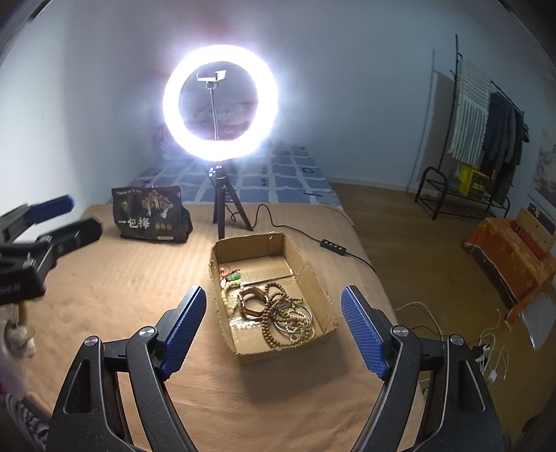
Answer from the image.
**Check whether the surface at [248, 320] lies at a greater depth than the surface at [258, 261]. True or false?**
False.

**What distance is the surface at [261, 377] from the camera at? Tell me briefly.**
27.3 centimeters or so.

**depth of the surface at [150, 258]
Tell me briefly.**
46.7 centimeters, roughly.

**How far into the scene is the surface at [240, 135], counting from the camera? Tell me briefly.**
Approximately 40.9 centimeters.

